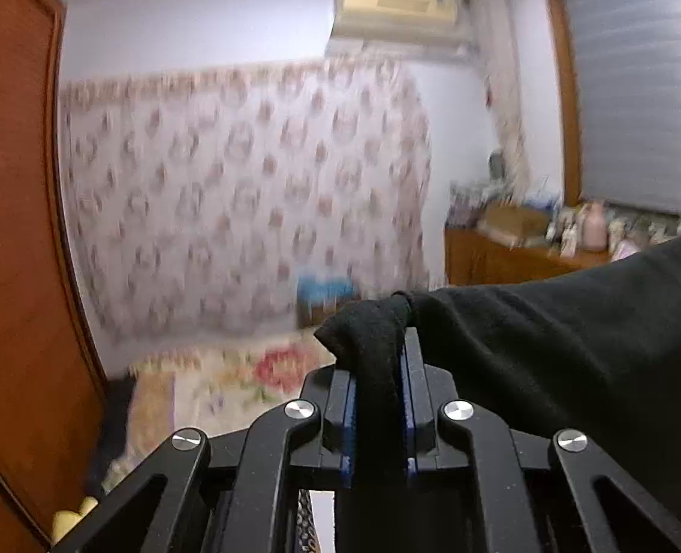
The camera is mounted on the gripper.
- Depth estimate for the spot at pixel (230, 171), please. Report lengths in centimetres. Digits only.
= 191.3
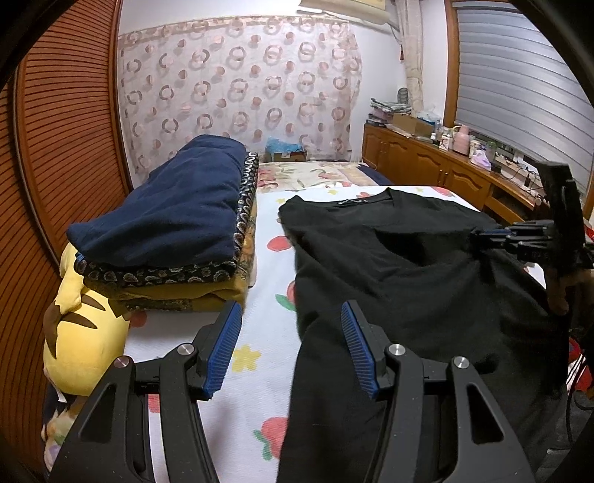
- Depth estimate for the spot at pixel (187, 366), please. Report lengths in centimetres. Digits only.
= 6.9
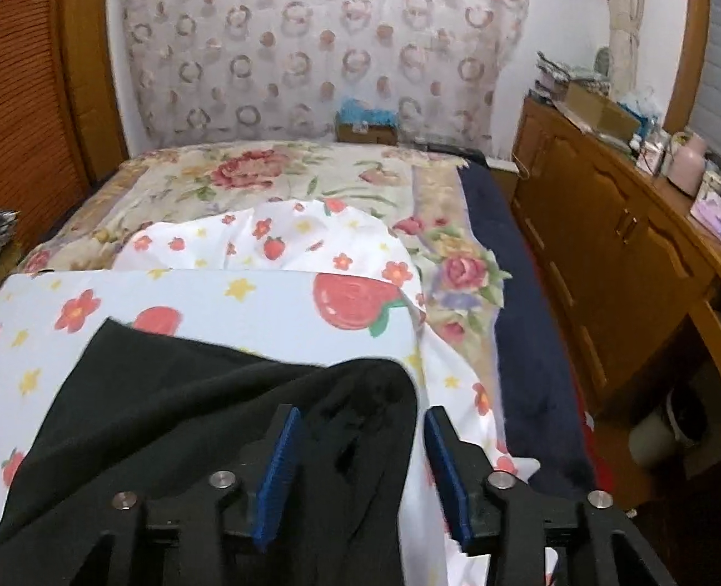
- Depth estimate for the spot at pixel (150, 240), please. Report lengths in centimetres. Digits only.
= 65.1
